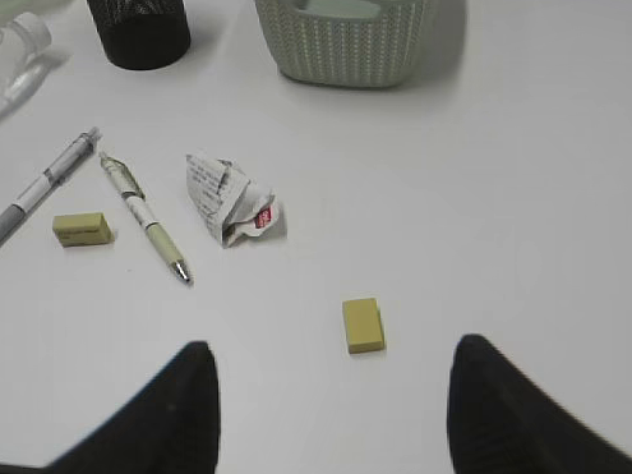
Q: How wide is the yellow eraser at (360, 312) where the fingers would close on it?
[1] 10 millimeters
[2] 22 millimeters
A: [2] 22 millimeters
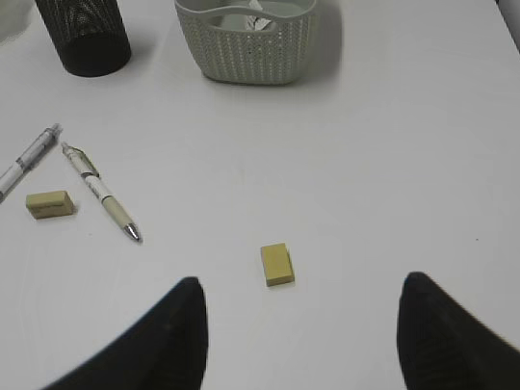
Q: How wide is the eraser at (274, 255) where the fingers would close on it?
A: 21 millimeters
